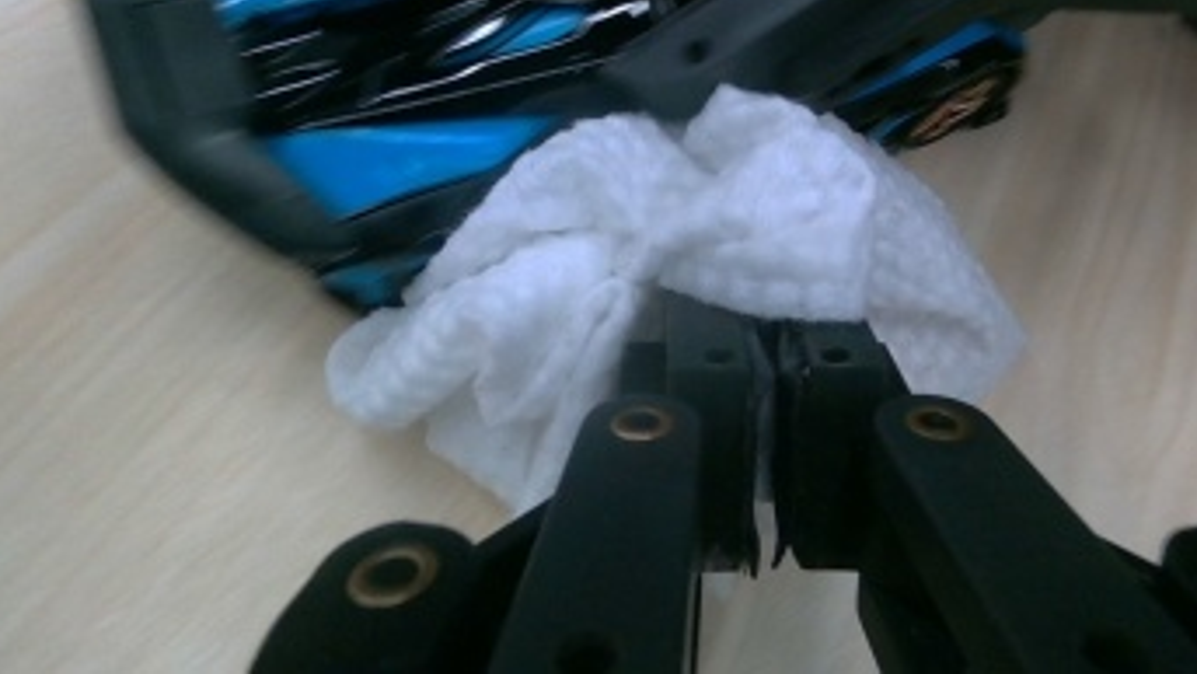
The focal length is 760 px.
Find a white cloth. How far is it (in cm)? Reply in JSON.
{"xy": [762, 214], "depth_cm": 8.1}
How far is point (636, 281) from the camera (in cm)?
8.1
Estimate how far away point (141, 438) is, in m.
0.10
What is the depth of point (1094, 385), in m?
0.13
